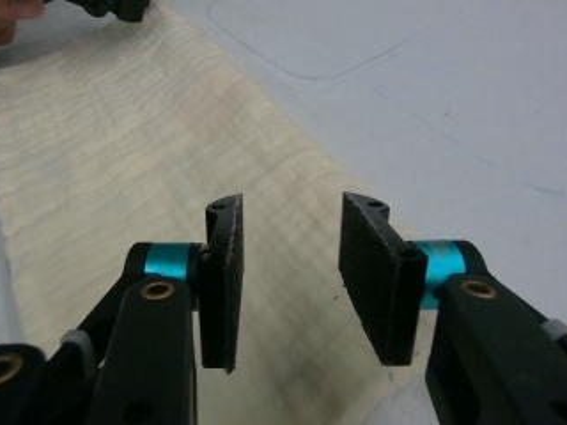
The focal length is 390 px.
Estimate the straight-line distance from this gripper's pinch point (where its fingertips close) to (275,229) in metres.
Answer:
0.05

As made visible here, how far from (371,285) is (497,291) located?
2.5 cm

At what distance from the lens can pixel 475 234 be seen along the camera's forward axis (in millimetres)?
156

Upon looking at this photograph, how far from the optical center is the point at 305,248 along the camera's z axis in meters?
0.16

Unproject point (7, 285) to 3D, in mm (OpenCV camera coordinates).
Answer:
(-121, 32, 159)

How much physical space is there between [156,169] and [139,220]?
32 mm

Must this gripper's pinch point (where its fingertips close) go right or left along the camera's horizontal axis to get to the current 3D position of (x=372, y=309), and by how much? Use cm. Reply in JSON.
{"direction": "right", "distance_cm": 1.9}

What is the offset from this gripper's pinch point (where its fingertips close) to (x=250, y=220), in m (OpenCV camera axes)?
(-0.014, -0.003, 0.056)

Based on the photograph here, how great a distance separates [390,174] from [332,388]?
9.6 centimetres

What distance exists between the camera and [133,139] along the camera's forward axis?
20.9 cm

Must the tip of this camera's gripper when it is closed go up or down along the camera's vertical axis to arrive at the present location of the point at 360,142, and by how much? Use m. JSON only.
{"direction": "up", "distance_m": 0.040}

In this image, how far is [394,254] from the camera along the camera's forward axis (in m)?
0.07

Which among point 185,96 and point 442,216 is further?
point 185,96

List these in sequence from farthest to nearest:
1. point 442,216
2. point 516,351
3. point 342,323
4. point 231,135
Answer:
point 231,135, point 442,216, point 342,323, point 516,351

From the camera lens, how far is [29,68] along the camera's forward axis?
10.47 inches

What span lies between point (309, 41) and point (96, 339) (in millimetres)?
231

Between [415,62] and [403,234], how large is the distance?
0.390 feet

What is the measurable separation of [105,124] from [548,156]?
22.5 cm

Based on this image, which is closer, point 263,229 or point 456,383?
point 456,383

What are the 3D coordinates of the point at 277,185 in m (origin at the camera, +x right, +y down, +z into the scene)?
(-0.003, -0.013, 0.179)

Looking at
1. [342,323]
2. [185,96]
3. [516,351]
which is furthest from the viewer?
[185,96]

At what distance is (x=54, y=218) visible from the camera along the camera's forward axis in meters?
0.18

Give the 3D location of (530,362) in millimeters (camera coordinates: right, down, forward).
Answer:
(33, 20, 54)

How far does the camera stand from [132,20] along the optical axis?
23.5 cm

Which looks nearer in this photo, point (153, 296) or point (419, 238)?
point (153, 296)

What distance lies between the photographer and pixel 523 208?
0.16 metres

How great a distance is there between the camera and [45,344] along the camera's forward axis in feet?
0.45
